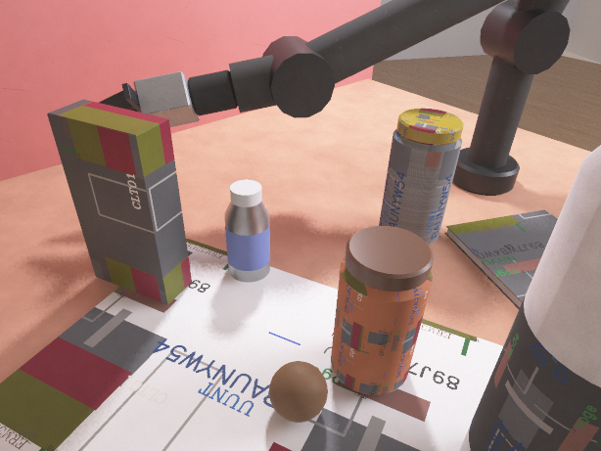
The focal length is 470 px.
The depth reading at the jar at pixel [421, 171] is 19 inches.
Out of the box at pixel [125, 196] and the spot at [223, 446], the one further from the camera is the box at pixel [125, 196].
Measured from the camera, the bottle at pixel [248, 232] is 18 inches away.
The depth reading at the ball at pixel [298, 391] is 13 inches.
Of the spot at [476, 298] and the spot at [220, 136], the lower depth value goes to the spot at [476, 298].
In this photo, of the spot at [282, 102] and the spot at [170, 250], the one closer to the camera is the spot at [170, 250].
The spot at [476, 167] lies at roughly 25 inches from the camera.
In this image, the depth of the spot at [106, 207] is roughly 16 inches.
